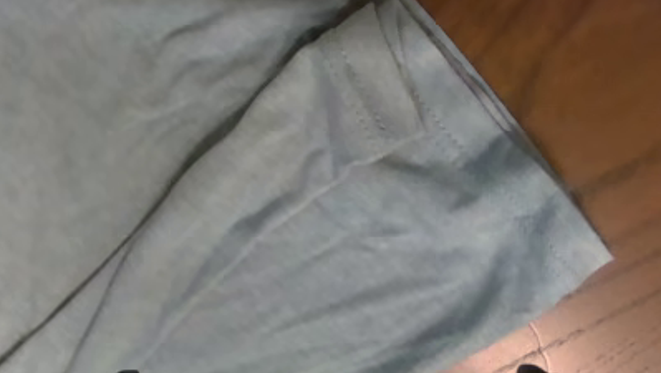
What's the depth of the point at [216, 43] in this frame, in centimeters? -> About 20.4 centimeters.
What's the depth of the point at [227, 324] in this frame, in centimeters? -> About 22.9 centimeters.
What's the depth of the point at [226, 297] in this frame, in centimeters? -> About 22.6 centimeters.
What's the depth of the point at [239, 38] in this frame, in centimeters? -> About 20.3 centimeters.
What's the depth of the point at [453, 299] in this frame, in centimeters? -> About 21.5 centimeters.
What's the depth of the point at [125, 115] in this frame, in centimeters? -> About 21.4 centimeters.
